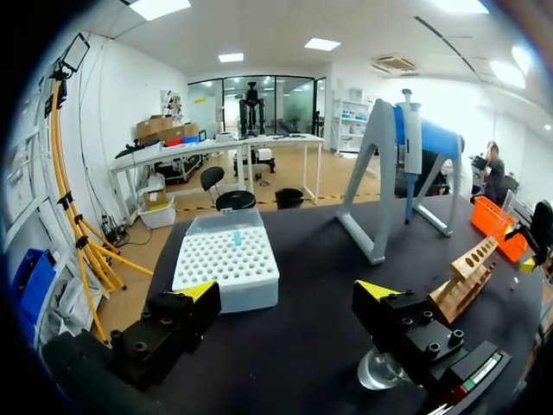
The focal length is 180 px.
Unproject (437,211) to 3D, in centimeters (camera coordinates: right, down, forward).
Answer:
(51.6, -1.8, 46.6)

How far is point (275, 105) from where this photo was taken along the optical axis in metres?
4.884

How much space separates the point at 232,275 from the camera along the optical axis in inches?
7.68

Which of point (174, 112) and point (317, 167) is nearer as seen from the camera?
point (317, 167)

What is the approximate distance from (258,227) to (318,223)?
171mm

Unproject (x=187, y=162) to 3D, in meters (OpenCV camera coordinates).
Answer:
(-1.654, -0.909, 2.697)

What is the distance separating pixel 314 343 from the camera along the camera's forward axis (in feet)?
0.601

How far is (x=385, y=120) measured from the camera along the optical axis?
8.59 inches

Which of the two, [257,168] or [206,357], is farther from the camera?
[257,168]

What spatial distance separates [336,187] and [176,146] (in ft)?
6.911

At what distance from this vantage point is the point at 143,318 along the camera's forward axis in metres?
0.054

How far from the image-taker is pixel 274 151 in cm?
434.0

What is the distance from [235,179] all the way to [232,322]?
278.6 cm

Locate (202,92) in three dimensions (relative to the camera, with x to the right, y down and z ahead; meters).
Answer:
(-2.509, -3.762, 4.176)

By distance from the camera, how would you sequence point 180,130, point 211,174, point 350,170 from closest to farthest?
point 211,174
point 180,130
point 350,170

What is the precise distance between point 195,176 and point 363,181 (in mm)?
2872

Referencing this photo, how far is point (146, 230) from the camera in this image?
1578 mm

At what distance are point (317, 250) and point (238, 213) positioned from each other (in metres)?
0.175

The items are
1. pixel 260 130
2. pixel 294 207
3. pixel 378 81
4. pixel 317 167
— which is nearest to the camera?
pixel 294 207

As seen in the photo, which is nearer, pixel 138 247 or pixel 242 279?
pixel 242 279

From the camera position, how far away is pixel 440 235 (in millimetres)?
359

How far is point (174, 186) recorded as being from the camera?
2.603 metres

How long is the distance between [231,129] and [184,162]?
305.6 centimetres
